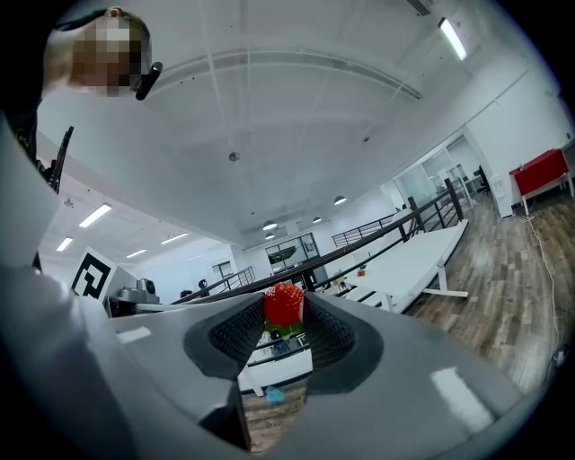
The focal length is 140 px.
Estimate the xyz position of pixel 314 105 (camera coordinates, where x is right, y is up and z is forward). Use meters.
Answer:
(0.766, 3.546, 3.078)

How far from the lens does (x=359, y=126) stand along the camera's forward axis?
4.26 m

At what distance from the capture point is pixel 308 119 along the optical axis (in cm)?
355.0

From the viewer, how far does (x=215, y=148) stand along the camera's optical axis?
10.884 feet

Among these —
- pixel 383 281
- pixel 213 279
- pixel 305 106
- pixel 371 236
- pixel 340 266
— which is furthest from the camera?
pixel 340 266

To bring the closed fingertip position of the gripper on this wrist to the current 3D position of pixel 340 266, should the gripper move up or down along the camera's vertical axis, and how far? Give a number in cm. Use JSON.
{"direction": "down", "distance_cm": 372.3}

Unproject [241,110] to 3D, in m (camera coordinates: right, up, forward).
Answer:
(-1.144, 2.906, 2.631)

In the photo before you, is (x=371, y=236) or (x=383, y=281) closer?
(x=383, y=281)

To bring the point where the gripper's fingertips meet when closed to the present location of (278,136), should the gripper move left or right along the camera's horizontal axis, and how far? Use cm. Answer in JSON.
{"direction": "left", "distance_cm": 29.4}

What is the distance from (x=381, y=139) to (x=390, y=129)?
694 millimetres

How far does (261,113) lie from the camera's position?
290.6cm

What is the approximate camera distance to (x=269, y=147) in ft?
13.68

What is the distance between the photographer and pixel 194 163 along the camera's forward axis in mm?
3401

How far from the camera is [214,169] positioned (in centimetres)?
397.8

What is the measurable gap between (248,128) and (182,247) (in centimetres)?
798.8

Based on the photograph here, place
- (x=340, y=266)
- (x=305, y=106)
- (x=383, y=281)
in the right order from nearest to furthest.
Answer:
(x=383, y=281) < (x=305, y=106) < (x=340, y=266)

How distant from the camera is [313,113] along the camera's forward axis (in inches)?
131.93

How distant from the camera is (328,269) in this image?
12.58 m

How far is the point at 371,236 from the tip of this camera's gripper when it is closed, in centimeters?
220.8

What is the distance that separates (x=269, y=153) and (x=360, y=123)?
149.93 inches

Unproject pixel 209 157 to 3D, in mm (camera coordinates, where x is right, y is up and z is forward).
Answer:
(-2354, 2140, 3503)

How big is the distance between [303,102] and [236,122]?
188.9 cm

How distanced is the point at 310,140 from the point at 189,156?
4.06 meters

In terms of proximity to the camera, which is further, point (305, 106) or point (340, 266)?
point (340, 266)

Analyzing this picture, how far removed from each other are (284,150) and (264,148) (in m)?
0.79

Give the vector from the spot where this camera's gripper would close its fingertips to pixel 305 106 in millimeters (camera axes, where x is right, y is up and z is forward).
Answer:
(503, 3503, 2944)
